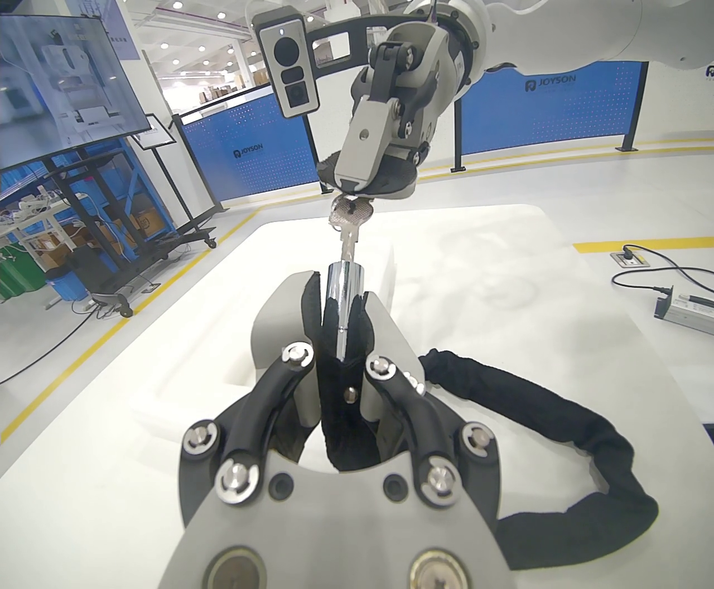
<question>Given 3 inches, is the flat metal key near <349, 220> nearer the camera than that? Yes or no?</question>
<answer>no</answer>
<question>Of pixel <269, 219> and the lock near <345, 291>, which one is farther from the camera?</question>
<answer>Pixel <269, 219>, I'd say.</answer>
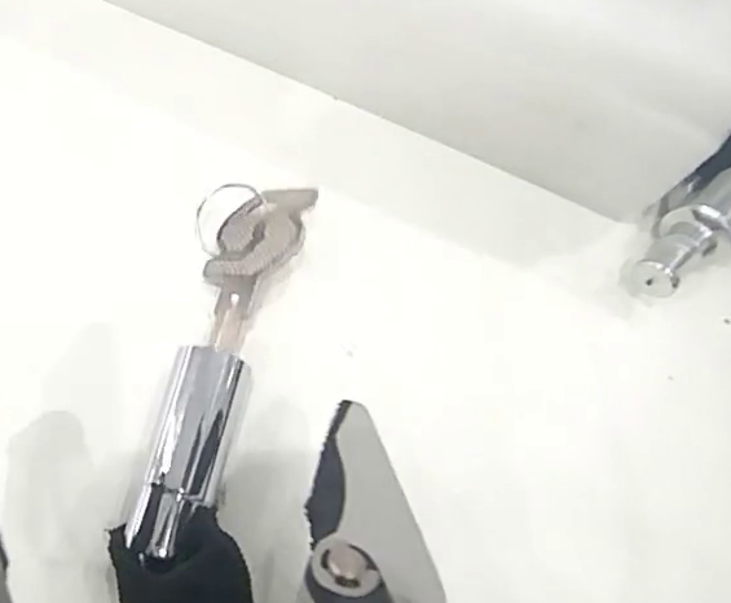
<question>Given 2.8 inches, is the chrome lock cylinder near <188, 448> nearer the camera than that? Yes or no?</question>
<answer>no</answer>
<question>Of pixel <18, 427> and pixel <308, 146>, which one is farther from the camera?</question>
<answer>Pixel <308, 146>, I'd say.</answer>
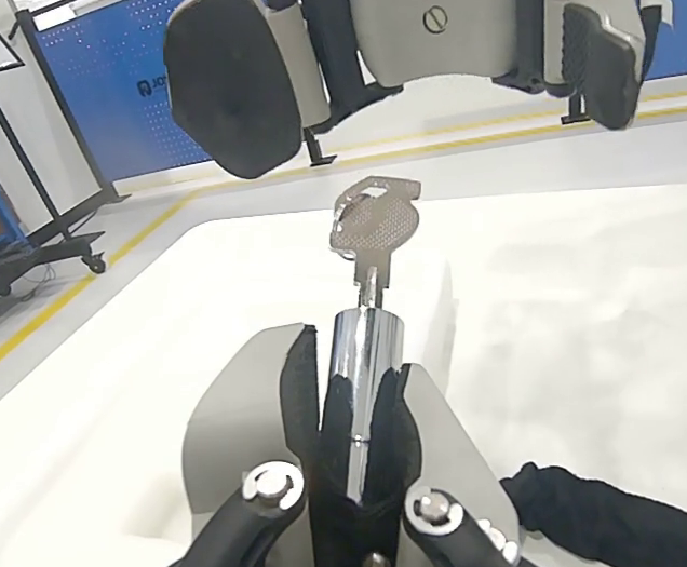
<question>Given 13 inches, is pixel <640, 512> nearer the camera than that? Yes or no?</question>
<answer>yes</answer>
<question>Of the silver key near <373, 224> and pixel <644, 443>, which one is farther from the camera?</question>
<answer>Pixel <644, 443>, I'd say.</answer>
